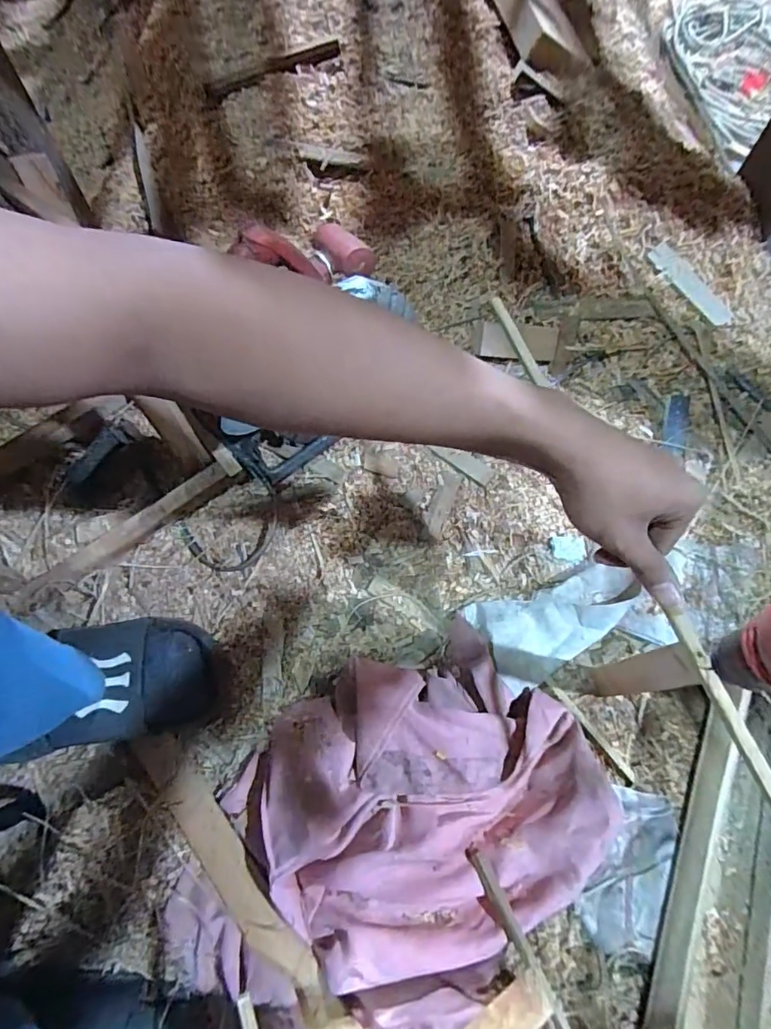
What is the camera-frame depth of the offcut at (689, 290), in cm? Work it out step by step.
Opposite edges: (653, 247), (730, 324)
True span parallel to the image plane ≈ 14.0 cm
Apparent span = sqrt((730 - 653)^2 + (324 - 247)^2) = 109 px
Focal length ≈ 510 px
Distance from the camera = focal length * true span / apparent span = 510 * 14.0 / 109 = 65.5 cm
